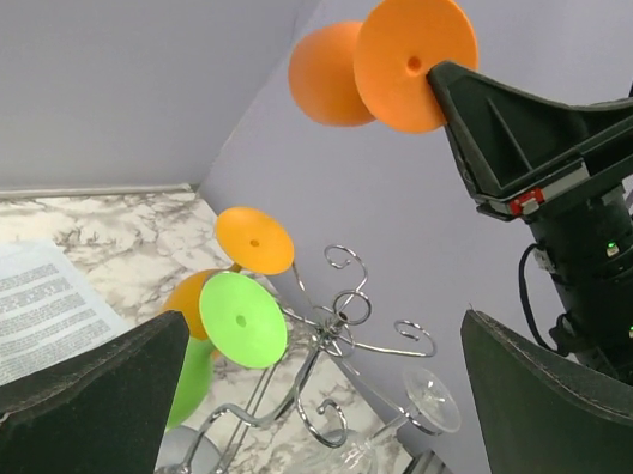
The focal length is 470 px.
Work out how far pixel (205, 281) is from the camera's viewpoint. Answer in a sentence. It's 0.337 m away.
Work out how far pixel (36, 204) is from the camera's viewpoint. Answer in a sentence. It's 0.754 m away.
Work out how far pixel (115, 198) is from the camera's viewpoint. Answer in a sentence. It's 0.875 m away.
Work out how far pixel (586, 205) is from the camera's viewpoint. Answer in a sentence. It's 0.261 m away.
